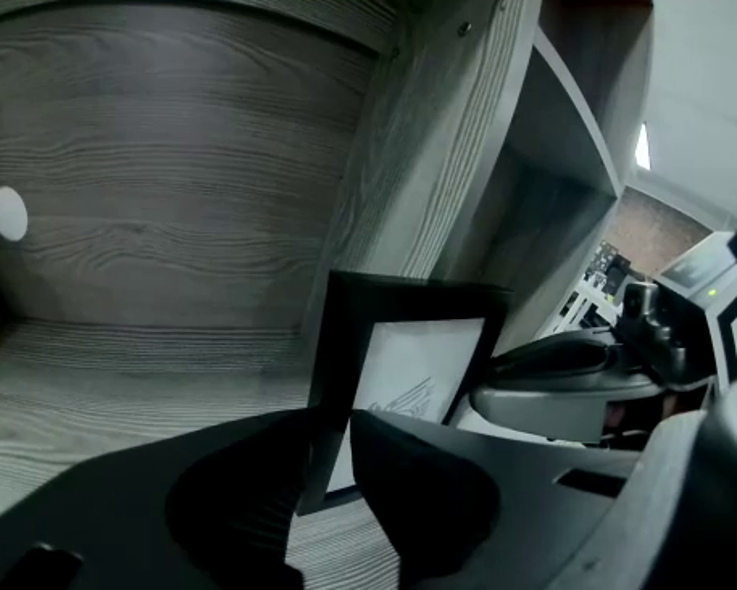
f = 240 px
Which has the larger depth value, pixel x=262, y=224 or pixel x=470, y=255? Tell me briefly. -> Between pixel x=262, y=224 and pixel x=470, y=255, the one lying at greater depth is pixel x=470, y=255.
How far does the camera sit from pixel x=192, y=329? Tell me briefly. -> Relative to the camera, pixel x=192, y=329 sits at a depth of 211 mm.
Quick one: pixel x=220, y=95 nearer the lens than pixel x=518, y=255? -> yes
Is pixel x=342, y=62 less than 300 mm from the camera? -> yes
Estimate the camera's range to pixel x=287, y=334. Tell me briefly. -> Looking through the camera, pixel x=287, y=334 is about 260 mm away.
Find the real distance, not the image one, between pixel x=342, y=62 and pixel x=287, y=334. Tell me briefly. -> The distance of pixel x=342, y=62 from pixel x=287, y=334 is about 265 mm.
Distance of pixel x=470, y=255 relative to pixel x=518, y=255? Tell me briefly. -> In the real scene, pixel x=518, y=255 and pixel x=470, y=255 are separated by 67 mm, point to point.
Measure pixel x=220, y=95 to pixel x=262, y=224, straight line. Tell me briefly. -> The real-world distance between pixel x=220, y=95 and pixel x=262, y=224 is approximately 107 mm.
